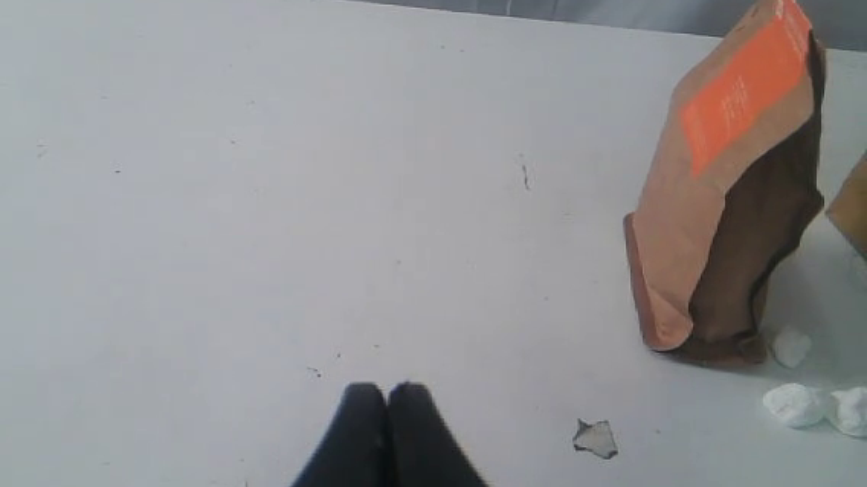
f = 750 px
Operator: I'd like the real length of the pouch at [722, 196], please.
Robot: Judging from the image, the pouch at [722, 196] is about 17.7 cm long.
